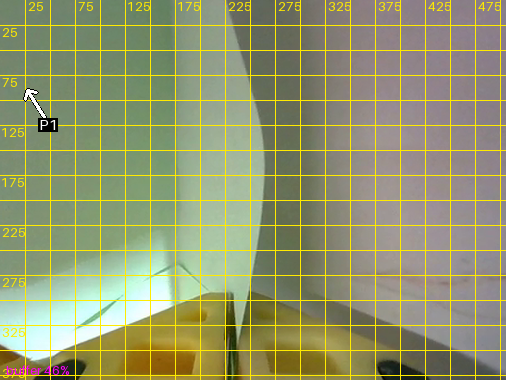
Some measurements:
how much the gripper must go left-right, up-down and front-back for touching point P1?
0.048m left / 0.040m up / 0.029m forward

